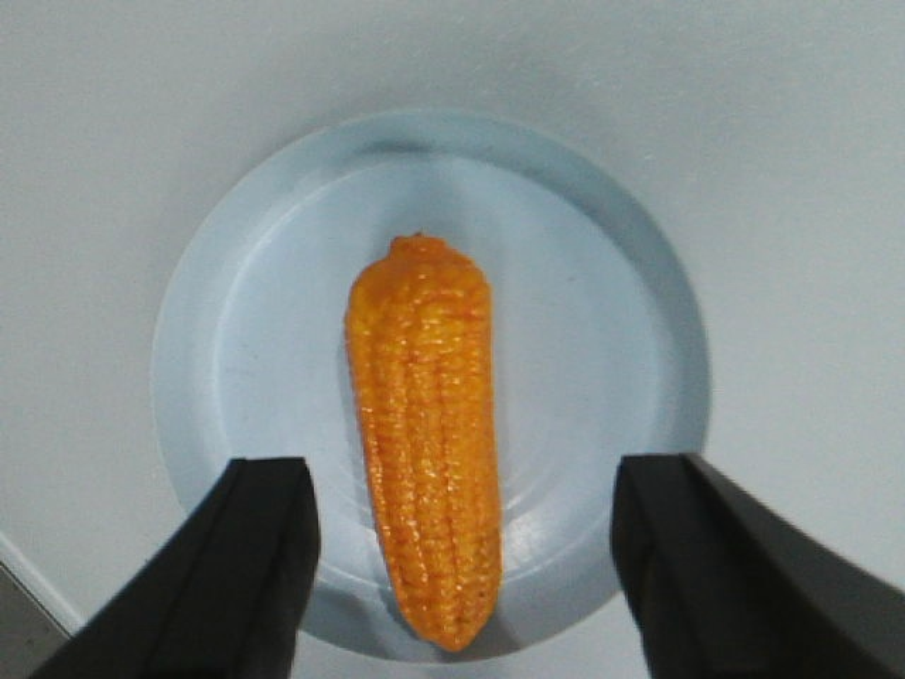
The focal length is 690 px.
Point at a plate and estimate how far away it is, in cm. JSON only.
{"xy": [601, 378], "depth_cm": 23.9}
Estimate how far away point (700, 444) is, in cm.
23.4
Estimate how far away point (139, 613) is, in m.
0.08
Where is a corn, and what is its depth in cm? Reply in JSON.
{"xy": [419, 304], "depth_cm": 19.6}
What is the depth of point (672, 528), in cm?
9.3
